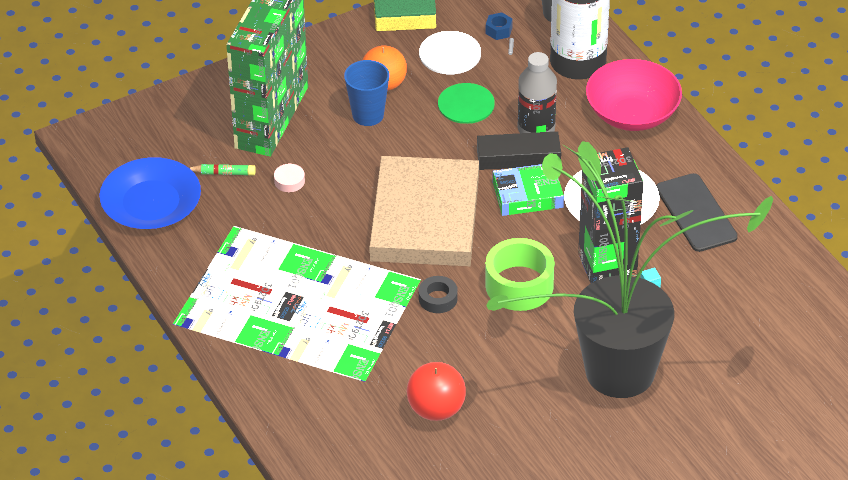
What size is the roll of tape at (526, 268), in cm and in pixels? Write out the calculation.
Real size ≈ 9.5 cm
Opposite edges: (486, 268), (553, 268)
Size in pixels = 553 - 486 = 67 px
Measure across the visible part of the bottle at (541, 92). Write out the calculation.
Real size ≈ 5.7 cm
Opposite edges: (518, 92), (556, 92)
Size in pixels = 556 - 518 = 38 px
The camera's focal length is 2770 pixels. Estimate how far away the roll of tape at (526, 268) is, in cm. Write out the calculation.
Distance from the camera = focal length × real size / size in pixels = 2770 × 9.5 / 67 = 392.8 cm
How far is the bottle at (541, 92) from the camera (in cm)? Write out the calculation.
Distance from the camera = focal length × real size / size in pixels = 2770 × 5.7 / 38 = 415.5 cm
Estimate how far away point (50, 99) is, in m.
5.33
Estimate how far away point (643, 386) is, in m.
3.83
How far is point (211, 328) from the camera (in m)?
3.94
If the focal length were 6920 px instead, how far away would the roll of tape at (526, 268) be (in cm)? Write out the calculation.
Distance from the camera = focal length × real size / size in pixels = 6920 × 9.5 / 67 = 981.2 cm
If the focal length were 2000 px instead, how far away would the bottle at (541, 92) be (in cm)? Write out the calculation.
Distance from the camera = focal length × real size / size in pixels = 2000 × 5.7 / 38 = 300.0 cm
